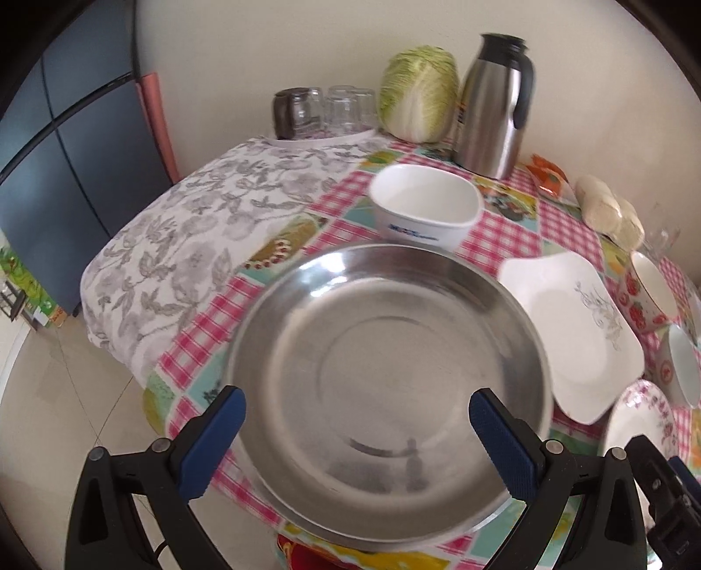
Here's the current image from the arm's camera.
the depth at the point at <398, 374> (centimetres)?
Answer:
19.9
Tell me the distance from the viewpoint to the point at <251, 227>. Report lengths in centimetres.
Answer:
30.7
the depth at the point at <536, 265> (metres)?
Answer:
0.233
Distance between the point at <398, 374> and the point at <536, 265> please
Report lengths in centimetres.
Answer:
18.7
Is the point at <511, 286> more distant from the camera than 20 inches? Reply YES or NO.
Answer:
NO.
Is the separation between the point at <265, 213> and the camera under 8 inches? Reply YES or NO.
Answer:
NO.
